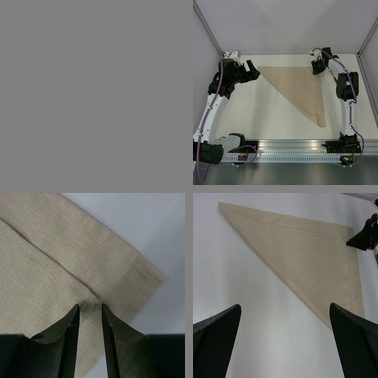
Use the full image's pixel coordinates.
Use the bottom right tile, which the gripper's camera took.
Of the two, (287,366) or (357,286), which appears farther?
(357,286)

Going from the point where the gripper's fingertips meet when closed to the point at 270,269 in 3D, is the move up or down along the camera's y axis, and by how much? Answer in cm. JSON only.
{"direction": "up", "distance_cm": 6.5}

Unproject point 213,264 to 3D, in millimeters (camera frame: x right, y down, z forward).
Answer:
(-182, -52, 382)

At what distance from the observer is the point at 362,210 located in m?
0.633

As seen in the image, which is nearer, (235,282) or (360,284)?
(235,282)

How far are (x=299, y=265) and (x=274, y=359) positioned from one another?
11.16 inches

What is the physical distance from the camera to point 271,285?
1.423ft

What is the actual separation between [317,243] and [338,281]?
15.0 centimetres

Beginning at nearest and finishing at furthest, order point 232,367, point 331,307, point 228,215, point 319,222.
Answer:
point 331,307
point 232,367
point 228,215
point 319,222

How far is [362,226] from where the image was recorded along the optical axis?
2.032 ft

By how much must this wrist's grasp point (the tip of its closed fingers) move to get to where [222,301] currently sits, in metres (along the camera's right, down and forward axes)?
(-0.158, 0.021, 0.229)

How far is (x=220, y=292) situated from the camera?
1.245 ft

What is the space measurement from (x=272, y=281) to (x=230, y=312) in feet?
1.041

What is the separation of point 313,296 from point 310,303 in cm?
2.9

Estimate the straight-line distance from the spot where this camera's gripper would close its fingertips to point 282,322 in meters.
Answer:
0.296

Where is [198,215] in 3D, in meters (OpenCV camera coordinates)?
(-0.223, -0.179, 0.383)

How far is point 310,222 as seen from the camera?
0.518 m

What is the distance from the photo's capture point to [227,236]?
0.404 metres

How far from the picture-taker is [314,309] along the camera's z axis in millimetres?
478

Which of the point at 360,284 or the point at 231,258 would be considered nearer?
the point at 231,258

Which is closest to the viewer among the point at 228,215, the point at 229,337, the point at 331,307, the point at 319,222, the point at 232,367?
the point at 229,337

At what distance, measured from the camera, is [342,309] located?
0.407 ft

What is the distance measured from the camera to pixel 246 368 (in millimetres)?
378

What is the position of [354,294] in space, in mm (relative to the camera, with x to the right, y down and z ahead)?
(254, 34, 554)

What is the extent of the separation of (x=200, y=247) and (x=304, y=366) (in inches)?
17.06

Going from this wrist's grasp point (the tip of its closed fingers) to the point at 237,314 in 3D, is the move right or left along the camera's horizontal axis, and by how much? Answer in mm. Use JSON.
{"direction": "left", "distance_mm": 42}

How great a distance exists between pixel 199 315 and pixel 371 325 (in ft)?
1.219
